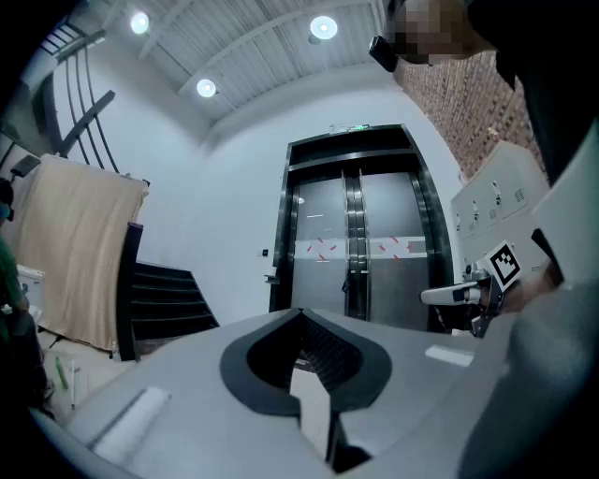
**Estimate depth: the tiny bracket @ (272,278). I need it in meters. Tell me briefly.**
The camera is separated from the tiny bracket @ (272,278) by 1.601 m.

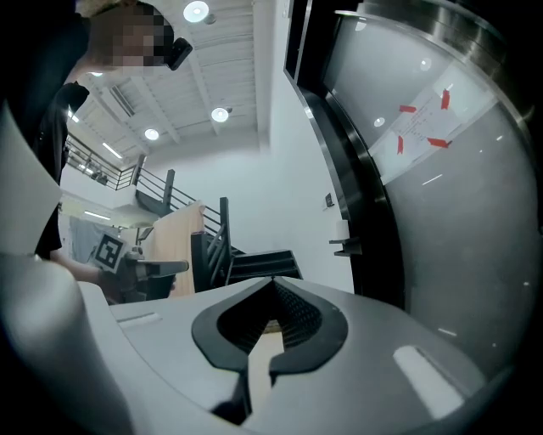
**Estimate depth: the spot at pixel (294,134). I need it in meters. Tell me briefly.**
The camera is separated from the spot at pixel (294,134) by 1.491 m.

